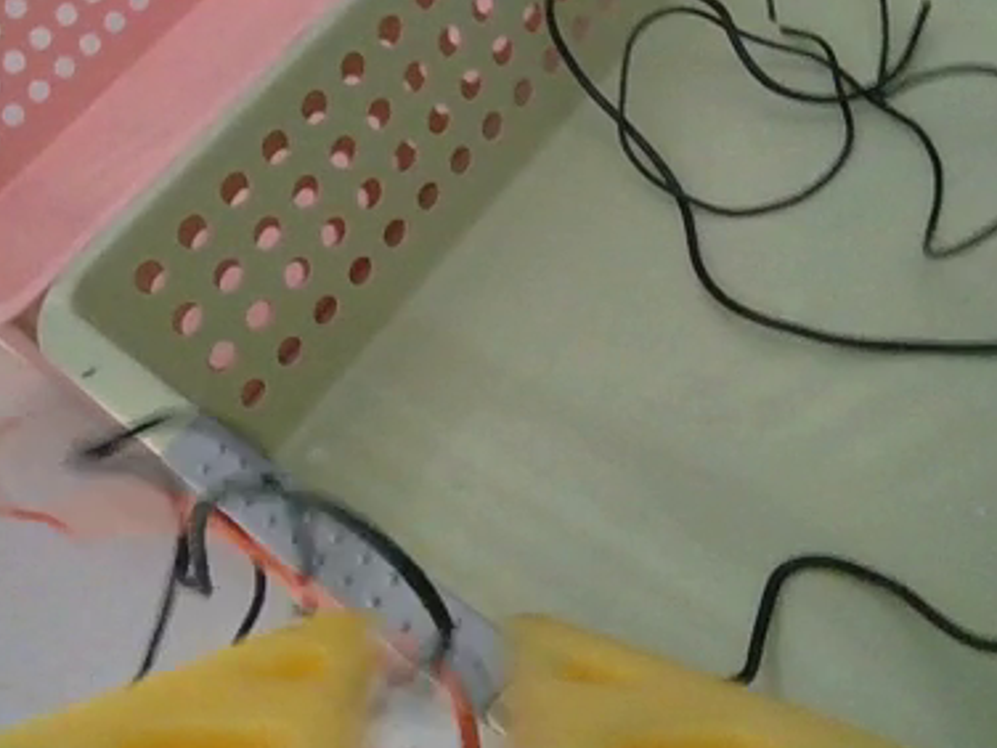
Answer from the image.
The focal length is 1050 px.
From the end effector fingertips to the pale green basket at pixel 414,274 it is 21 centimeters.
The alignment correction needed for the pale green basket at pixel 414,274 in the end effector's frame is 1 centimeter left and 6 centimeters down.
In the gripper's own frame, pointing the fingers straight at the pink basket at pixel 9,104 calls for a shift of 17 centimeters left and 5 centimeters down.
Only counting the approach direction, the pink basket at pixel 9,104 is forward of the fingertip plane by 34 centimeters.
